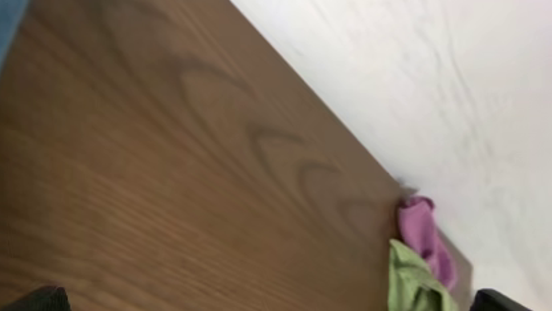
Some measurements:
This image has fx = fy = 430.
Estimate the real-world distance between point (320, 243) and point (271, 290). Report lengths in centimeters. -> approx 10.6 cm
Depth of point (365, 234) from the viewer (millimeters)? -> Roughly 631 mm.
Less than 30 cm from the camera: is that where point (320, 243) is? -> No
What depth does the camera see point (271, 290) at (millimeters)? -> 452 mm, roughly.
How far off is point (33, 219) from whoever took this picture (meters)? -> I'd say 0.267 m.
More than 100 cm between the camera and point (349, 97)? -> No
